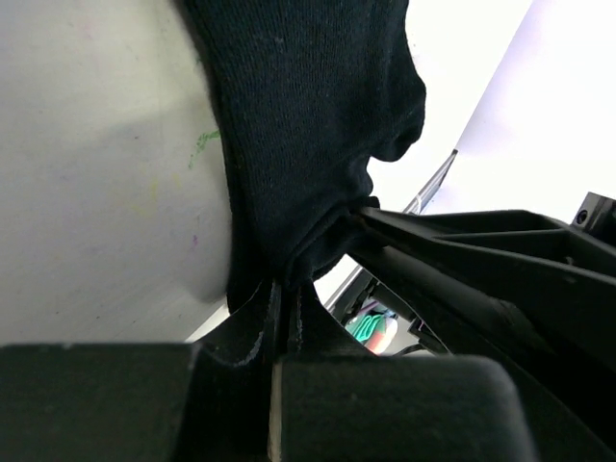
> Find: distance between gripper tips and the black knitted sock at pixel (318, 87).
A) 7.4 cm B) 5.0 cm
A) 7.4 cm
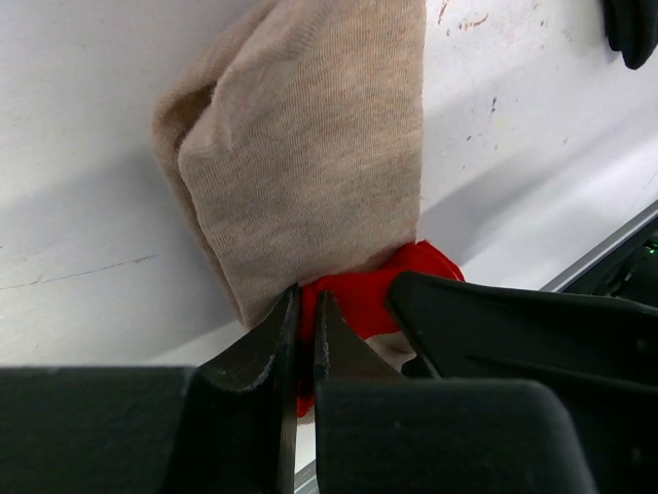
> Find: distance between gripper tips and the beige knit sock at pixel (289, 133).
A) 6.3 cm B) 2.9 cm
A) 6.3 cm
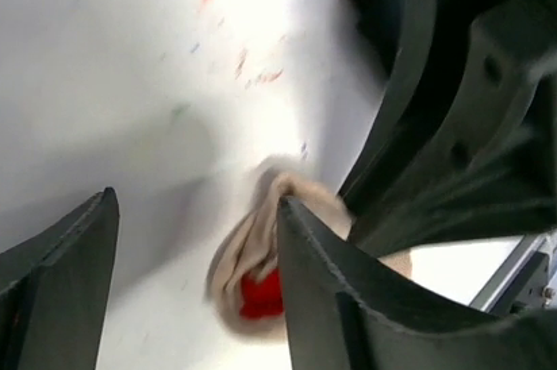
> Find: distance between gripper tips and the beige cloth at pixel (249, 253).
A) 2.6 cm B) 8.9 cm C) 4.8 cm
C) 4.8 cm
